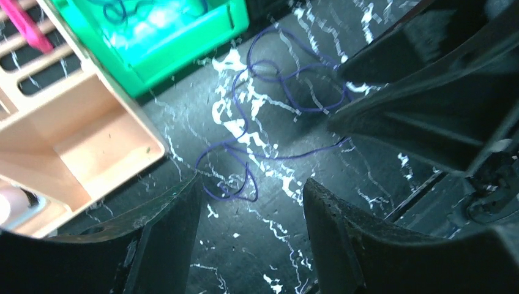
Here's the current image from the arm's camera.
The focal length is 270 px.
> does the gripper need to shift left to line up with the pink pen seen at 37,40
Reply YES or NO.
YES.
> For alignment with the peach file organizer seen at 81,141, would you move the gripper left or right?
To line up with the peach file organizer seen at 81,141, the gripper must shift left.
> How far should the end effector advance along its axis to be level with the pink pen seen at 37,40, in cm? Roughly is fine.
Moving straight along its axis, the tool tip reaches the level of the pink pen seen at 37,40 after 11 cm.
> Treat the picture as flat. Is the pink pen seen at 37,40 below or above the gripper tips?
The pink pen seen at 37,40 appears above the gripper tips in the picture.
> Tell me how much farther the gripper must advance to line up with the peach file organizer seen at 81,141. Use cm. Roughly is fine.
The axial distance from the jaws to the peach file organizer seen at 81,141 is 7 cm.
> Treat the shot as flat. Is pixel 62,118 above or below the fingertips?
In the shot, pixel 62,118 is above the fingertips.
